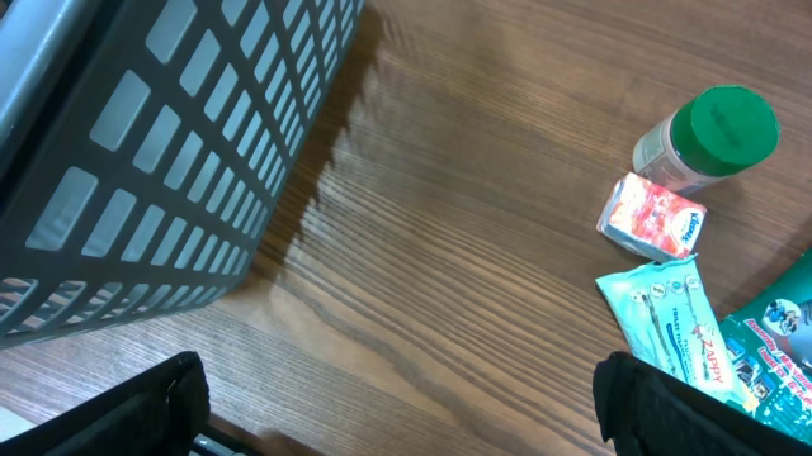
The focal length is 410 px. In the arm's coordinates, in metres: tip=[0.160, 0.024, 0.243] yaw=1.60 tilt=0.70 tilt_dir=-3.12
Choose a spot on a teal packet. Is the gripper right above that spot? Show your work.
Teal packet: at (655, 293)
Spot straight below the gripper: (402, 342)
Gap right in the image ≈ 0.203 m
Gap up in the image ≈ 0.041 m
Image right, in the arm's axes = (cos(yaw), sin(yaw)) = (cos(1.60), sin(1.60)) = (-0.029, 1.000)
Image up, in the arm's axes = (-sin(yaw), cos(yaw)) = (-1.000, -0.029)
Move = gap right · image right + gap up · image up = 0.203 · (-0.029, 1.000) + 0.041 · (-1.000, -0.029) = (-0.047, 0.202) m
New position = tip + move = (0.160, 0.024) + (-0.047, 0.202) = (0.113, 0.226) m
Distance to move = √((-0.047)² + 0.202²) = 0.207 m
Lined up (within 0.02 m)? 0.207 ≥ 0.02, so no
